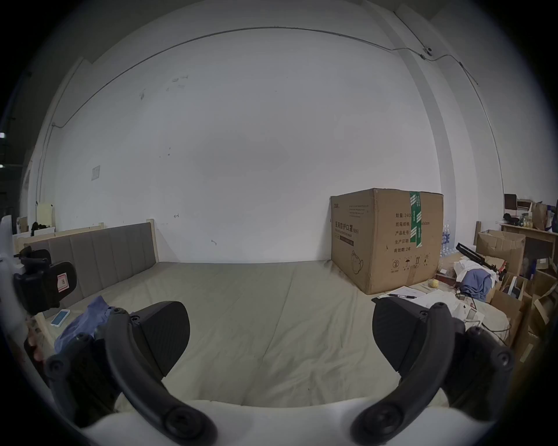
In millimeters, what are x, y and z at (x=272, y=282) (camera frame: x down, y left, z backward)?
(328, 33, -882)

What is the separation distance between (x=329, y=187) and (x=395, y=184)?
657 mm

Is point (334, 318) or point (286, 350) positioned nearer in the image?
point (286, 350)

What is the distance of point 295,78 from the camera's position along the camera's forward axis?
3.667 feet

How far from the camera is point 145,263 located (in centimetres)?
101.5

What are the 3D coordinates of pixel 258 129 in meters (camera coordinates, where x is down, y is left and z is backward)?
(-0.741, 0.159, -1.167)

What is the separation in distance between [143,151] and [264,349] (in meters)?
1.838

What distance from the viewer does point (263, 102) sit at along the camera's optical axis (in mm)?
1142

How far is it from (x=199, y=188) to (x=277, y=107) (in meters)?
0.918

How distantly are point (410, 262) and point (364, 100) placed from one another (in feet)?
4.780

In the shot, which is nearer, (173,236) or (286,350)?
(286,350)

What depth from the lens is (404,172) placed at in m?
1.203

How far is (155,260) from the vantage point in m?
1.167

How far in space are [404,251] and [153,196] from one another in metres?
1.849

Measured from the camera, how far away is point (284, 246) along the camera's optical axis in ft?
4.111

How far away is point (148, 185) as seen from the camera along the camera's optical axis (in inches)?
46.65

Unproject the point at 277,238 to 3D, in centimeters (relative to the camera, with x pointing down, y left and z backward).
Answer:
(11.5, 1.2, -124.6)

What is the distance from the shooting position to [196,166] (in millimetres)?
1184

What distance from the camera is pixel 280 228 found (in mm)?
1240

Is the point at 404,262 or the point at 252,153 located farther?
the point at 252,153

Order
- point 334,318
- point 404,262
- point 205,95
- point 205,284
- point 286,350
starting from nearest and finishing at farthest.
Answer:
point 286,350
point 334,318
point 404,262
point 205,284
point 205,95

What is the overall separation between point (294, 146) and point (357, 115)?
2.242ft

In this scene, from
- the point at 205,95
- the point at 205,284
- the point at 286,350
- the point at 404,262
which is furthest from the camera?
the point at 205,95
